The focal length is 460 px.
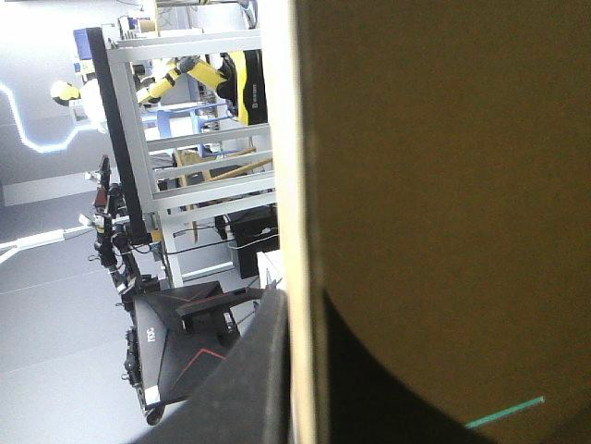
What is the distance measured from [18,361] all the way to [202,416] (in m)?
2.887

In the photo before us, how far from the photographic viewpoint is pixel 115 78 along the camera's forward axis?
109.6 centimetres

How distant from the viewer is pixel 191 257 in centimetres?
273.2

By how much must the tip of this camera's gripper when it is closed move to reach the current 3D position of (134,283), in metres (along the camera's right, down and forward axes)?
(-0.466, 0.217, 1.235)

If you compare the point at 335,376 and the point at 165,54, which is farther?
the point at 165,54

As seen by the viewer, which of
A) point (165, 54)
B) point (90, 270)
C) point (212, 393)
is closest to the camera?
point (212, 393)

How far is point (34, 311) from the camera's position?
9.036 feet

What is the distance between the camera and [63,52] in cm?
340.4

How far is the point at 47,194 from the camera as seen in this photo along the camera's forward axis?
3.645 m

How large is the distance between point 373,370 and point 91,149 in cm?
398.8

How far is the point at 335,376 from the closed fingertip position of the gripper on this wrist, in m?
0.045

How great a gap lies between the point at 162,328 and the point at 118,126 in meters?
0.533

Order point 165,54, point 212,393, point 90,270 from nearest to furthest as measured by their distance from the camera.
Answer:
point 212,393
point 165,54
point 90,270

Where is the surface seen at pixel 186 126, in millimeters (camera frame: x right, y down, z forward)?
(-756, -522, 3270)

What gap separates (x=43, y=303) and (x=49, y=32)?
1925 mm

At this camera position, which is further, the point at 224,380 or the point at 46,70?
the point at 46,70

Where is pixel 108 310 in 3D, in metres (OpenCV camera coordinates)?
(-1.103, 0.669, 2.769)

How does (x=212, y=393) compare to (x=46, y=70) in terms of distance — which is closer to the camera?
(x=212, y=393)

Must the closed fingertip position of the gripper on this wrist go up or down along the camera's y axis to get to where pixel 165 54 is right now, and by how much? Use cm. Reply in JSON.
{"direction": "up", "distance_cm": 38.8}

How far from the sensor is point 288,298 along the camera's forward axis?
109 millimetres

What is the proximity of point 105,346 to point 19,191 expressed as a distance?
173.9 cm

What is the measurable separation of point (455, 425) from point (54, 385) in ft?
8.846

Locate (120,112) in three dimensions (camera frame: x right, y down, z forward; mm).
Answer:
(-418, -212, 1122)

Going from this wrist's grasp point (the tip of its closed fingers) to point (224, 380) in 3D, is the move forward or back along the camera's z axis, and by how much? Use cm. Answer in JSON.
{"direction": "back", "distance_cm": 4.4}

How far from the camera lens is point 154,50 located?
1116 mm

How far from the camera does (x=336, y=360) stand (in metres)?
0.080

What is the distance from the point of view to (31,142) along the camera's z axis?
354.3 cm
